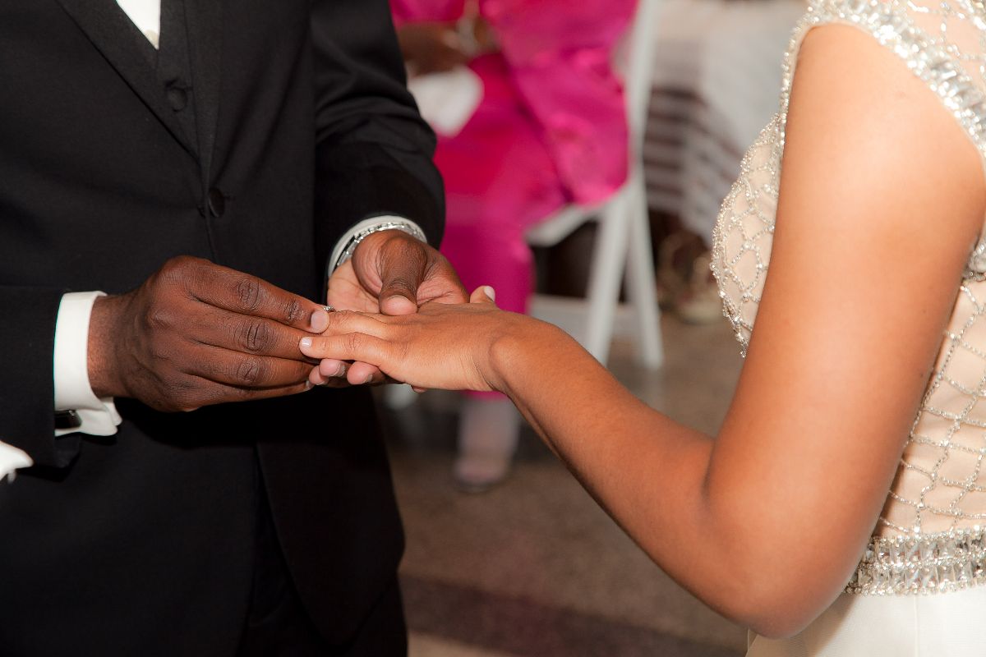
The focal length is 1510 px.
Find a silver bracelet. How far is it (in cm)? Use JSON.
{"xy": [371, 231], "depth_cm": 114.6}
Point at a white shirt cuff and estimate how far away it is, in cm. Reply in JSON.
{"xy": [79, 369], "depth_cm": 98.6}
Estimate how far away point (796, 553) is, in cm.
81.6
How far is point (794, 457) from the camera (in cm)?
80.4
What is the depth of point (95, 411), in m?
1.012
